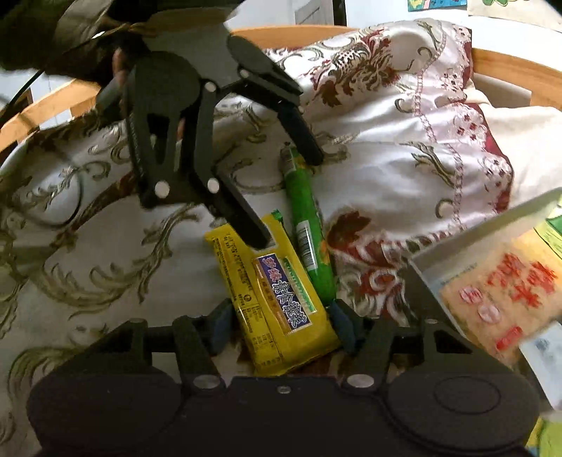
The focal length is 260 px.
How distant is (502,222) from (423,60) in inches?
11.29

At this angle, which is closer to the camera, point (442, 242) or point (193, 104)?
point (193, 104)

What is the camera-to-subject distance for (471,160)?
202 mm

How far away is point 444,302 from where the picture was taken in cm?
13.6

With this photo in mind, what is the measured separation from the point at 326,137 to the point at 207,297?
24.3 centimetres

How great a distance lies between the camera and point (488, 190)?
20.4 centimetres

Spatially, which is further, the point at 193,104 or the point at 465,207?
the point at 465,207

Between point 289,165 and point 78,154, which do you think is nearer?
point 289,165

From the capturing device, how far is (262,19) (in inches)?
57.05

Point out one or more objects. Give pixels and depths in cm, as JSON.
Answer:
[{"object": "yellow snack pack", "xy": [277, 298], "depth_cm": 13.4}, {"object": "green stick pack", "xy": [307, 232], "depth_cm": 17.8}]

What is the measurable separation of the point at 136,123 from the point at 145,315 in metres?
0.124

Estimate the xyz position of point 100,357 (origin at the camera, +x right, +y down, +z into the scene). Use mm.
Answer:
(-51, 32, 55)

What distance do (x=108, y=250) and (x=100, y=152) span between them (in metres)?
0.190

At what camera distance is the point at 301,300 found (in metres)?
0.133

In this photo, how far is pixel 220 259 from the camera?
0.150 meters

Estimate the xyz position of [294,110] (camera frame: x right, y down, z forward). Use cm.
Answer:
(0.8, -10.7, 19.3)

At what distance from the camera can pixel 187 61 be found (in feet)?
0.365

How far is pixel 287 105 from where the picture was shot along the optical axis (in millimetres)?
189
